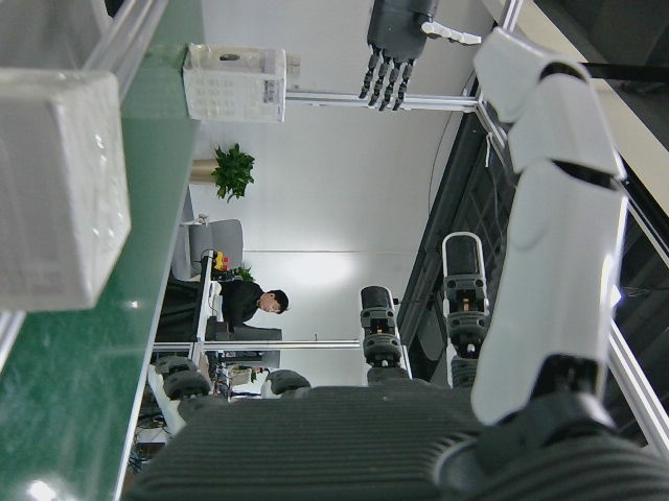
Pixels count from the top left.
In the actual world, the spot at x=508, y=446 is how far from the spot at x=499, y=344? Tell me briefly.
Around 3.3 cm.
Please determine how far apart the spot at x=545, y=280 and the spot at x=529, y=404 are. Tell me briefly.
About 3.2 cm.
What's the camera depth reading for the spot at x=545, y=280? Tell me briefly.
About 12.4 cm from the camera.
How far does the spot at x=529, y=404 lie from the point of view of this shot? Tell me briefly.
Looks like 11.1 cm.
